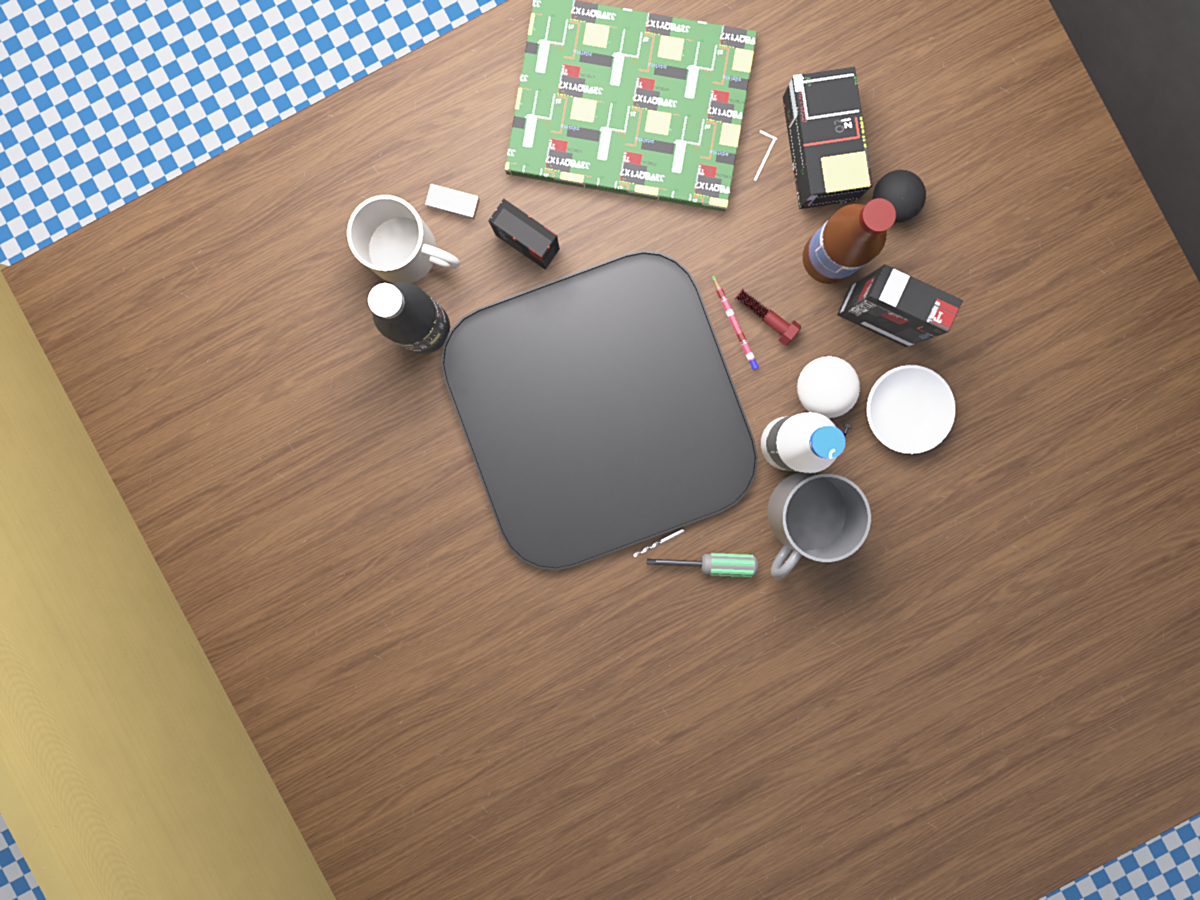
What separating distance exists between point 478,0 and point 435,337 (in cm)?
91.4

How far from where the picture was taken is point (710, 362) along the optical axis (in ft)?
4.21

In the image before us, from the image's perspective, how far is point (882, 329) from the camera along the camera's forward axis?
4.102ft

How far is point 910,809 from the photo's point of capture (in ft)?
4.22

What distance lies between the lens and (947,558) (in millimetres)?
1286

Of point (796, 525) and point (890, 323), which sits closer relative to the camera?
point (890, 323)

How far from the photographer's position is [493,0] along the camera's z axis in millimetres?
1888

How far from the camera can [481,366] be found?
1.28m

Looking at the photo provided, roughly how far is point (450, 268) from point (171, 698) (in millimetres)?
530

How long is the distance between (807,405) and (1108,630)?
42.7 cm

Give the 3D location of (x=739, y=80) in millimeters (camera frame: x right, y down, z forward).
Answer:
(153, -405, 1262)

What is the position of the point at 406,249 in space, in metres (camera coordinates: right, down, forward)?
(-0.215, -0.223, 1.282)

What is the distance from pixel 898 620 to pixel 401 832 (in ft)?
1.98

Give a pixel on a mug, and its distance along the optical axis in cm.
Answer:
(395, 240), 128.2 cm

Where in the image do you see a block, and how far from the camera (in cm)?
[452,201], 126.9 cm

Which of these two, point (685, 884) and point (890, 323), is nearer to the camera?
point (890, 323)

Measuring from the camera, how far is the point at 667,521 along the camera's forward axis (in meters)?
1.28

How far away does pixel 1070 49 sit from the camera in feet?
4.22
